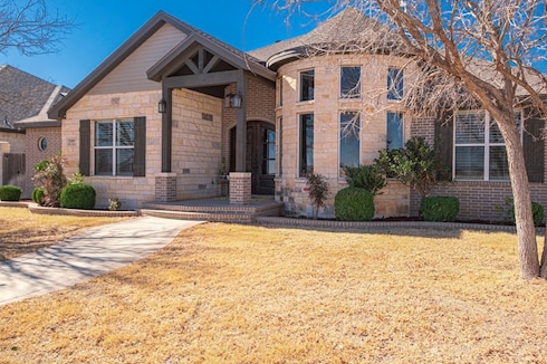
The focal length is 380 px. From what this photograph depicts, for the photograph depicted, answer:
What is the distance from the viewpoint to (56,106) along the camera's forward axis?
1346 centimetres

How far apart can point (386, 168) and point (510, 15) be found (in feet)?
19.1

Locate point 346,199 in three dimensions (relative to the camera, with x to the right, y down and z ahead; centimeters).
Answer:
(180, 42, 928)

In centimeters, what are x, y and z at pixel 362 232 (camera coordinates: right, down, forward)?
(200, 114, 846)

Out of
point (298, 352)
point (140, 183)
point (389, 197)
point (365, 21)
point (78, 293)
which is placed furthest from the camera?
point (140, 183)

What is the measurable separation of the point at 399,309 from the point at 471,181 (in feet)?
24.0

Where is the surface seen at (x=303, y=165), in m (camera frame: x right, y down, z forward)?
(0.85, -0.46, 10.80)

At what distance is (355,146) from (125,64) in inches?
319

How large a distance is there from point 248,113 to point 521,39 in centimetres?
972

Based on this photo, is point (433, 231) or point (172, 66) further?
point (172, 66)

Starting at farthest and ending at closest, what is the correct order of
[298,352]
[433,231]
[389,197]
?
[389,197] → [433,231] → [298,352]

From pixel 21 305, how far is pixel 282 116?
822cm

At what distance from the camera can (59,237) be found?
8.38 meters

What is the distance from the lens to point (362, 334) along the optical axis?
3.46 m

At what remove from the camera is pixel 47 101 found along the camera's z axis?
69.5 feet

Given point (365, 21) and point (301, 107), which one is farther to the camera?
point (301, 107)

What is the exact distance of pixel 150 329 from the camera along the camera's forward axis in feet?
12.0

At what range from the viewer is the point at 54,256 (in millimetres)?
6754

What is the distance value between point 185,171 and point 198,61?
3.44m

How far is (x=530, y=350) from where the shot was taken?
121 inches

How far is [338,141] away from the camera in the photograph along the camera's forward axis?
10.2 metres

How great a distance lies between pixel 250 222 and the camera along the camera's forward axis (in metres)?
9.75

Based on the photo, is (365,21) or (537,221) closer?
(365,21)
